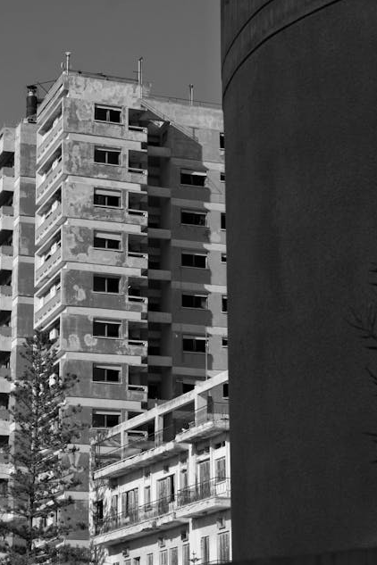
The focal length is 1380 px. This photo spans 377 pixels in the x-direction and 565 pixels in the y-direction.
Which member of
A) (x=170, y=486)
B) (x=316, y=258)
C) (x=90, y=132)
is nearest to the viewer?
(x=316, y=258)

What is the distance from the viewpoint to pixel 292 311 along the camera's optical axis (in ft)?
41.5

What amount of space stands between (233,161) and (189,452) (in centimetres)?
3650

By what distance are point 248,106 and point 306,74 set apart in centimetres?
104

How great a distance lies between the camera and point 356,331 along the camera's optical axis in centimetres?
1190

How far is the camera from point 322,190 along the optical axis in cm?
1247

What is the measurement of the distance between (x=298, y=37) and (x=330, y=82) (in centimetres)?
70

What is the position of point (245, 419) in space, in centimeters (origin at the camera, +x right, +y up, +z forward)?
(55, -132, 1333)

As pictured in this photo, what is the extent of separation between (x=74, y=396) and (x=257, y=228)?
4696cm

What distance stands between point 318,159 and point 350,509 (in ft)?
10.4

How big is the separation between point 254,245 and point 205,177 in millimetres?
54233

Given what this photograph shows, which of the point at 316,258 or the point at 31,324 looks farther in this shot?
the point at 31,324

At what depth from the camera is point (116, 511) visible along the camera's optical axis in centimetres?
5571

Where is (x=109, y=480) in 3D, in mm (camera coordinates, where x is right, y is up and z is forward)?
(-3250, -8153, 56745)

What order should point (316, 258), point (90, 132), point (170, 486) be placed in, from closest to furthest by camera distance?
point (316, 258)
point (170, 486)
point (90, 132)

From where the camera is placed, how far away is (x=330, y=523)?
11850mm

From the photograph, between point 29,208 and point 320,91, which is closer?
point 320,91

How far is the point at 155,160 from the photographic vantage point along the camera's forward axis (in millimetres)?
67649

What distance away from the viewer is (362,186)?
12.2 m

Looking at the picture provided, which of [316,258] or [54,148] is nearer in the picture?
[316,258]

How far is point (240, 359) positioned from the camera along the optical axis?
44.5 feet

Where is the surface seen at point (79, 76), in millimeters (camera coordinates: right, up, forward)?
(-5098, 9613, 64391)

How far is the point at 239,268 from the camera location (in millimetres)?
13763
